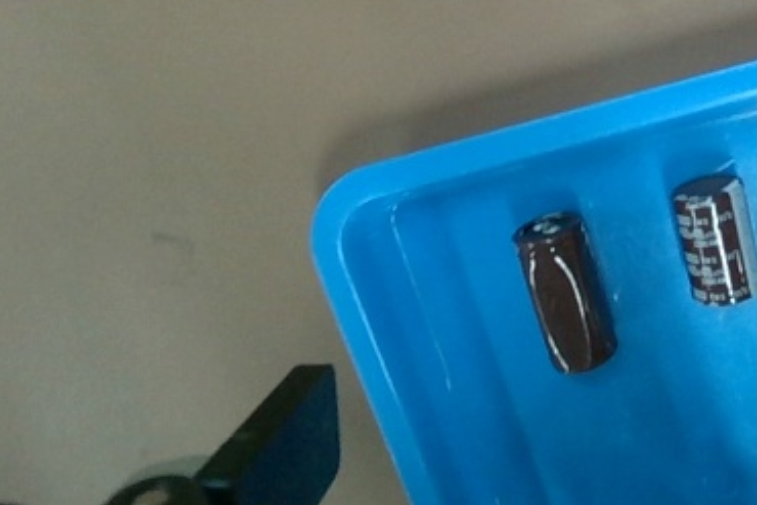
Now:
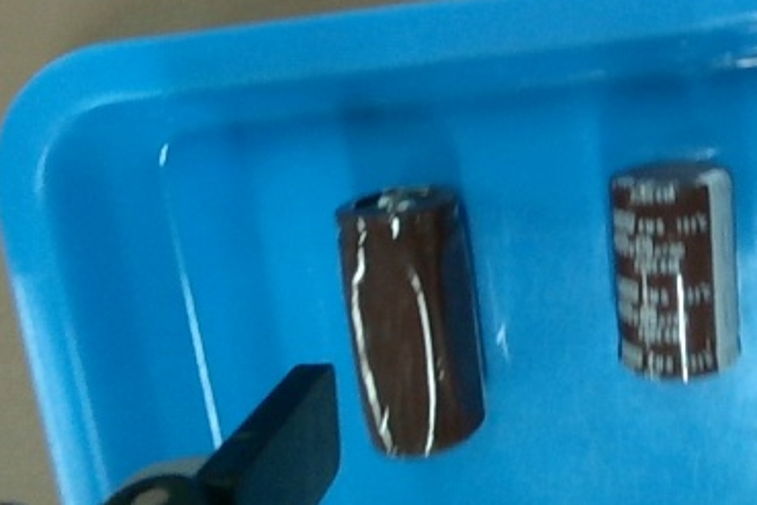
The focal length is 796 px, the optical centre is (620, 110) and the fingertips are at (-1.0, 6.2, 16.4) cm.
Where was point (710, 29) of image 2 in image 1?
[714, 106]
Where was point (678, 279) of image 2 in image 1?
[720, 249]
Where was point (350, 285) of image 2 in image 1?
[529, 280]
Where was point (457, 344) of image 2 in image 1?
[596, 304]
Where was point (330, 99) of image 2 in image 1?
[494, 173]
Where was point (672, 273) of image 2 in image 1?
[716, 246]
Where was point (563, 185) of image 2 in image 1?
[642, 201]
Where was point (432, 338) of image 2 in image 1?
[582, 304]
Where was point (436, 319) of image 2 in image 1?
[583, 293]
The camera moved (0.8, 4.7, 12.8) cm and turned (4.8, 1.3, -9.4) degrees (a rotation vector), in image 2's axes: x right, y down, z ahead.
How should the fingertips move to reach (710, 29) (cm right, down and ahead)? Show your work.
Match in image 1: (714, 106)
Lens distortion: small
Without the rotation = (714, 106) rotated by (-4.8, -1.3, 9.4) degrees = (690, 186)
Disparity in y = 186 - 29 = 157 px
Pixels from centre = 186 - 110 = 76 px
Depth = (focal length × move down - pixels from centre × move ahead) / disparity = (796 × 4.7 - 76 × 12.8) / 157 = (3741.2 - 972.8) / 157 = 2768.4 / 157 = 17.6 cm
Right of the camera = (x - centre x) × depth / focal length = (710 - 620) × 17.6 / 796 = 2.0 cm
Down from the camera = (y - centre y) × depth / focal length = (29 - 110) × 17.6 / 796 = -1.8 cm
Offset = (right, down, depth) - fingertips = (2.0, -1.8, 17.6) - (-1.0, 6.2, 16.4) = (3.0, -8.0, 1.2) cm
Between the fingers? no
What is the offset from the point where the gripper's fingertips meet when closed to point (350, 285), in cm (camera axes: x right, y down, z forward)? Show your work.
Match in image 1: (529, 280)
Lens distortion: small
Without the rotation = (529, 280) rotated by (-4.8, -1.3, 9.4) degrees = (476, 332)
Disparity in x = 476 - 350 = 126 px
Pixels from centre = 476 - 620 = -144 px
Depth = (focal length × move right - pixels from centre × move ahead) / disparity = (796 × 0.8 - (-144) × 12.8) / 126 = (636.8 - (-1843.2)) / 126 = 2480 / 126 = 19.7 cm
Right of the camera = (x - centre x) × depth / focal length = (350 - 620) × 19.7 / 796 = -6.7 cm
Down from the camera = (y - centre y) × depth / focal length = (285 - 110) × 19.7 / 796 = 4.3 cm
Offset = (right, down, depth) - fingertips = (-6.7, 4.3, 19.7) - (-1.0, 6.2, 16.4) = (-5.7, -1.9, 3.3) cm
Between the fingers? no
